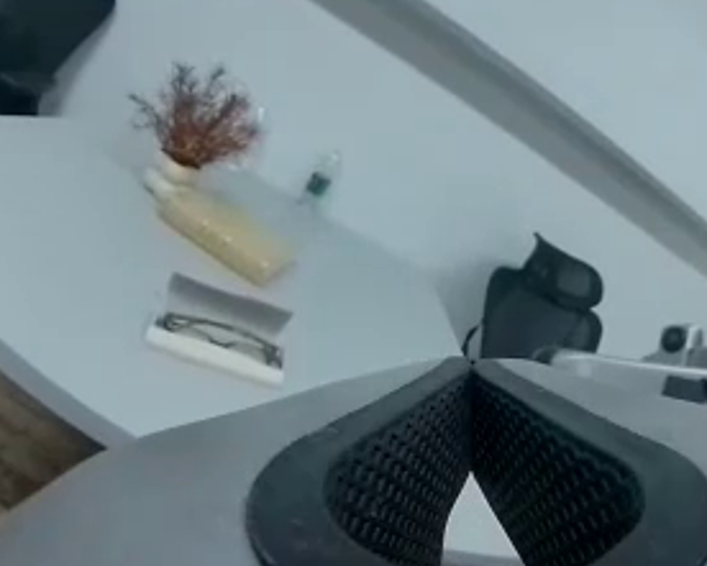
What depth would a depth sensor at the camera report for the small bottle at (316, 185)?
1.191 m.
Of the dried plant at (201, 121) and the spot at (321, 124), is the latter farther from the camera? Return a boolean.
True
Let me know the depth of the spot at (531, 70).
0.936 m.
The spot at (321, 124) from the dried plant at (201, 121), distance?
0.572 m.
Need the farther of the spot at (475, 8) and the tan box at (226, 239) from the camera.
The spot at (475, 8).
